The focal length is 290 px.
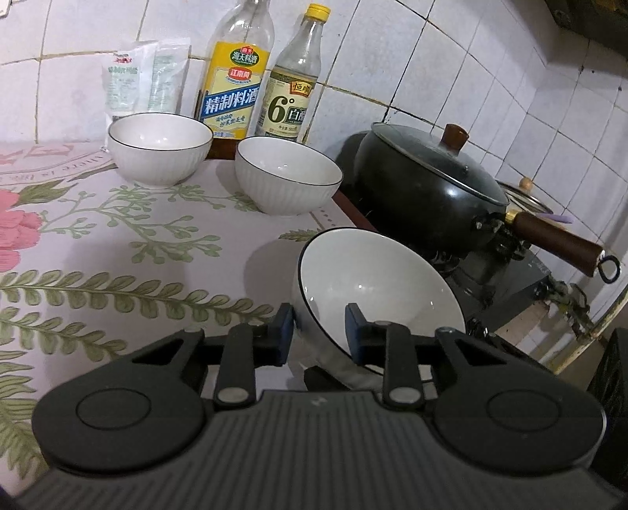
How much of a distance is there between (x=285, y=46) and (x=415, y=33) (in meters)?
0.27

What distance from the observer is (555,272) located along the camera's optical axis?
72.6 centimetres

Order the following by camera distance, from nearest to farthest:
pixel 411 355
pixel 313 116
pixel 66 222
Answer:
pixel 411 355 → pixel 66 222 → pixel 313 116

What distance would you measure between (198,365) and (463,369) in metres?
0.08

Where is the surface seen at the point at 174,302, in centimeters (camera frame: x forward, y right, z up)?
(18.8, -10.1, -4.2)

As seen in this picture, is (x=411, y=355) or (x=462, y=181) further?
(x=462, y=181)

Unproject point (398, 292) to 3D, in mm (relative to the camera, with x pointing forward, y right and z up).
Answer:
(217, 62, -37)

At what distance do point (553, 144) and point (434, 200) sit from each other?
0.79 meters

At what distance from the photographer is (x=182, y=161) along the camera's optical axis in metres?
0.26

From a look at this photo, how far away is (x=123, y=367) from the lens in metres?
0.06

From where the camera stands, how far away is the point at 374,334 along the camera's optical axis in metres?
0.11

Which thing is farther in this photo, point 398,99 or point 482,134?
point 482,134

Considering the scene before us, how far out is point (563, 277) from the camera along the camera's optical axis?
70.2cm

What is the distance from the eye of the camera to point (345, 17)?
0.37 meters

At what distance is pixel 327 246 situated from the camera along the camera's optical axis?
203 millimetres

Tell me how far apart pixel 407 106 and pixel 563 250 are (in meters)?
0.44

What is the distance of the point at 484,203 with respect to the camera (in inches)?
13.05

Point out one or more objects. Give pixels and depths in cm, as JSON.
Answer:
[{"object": "wooden handle", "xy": [557, 239], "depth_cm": 24.0}, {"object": "black lidded pan", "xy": [427, 188], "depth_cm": 34.5}]
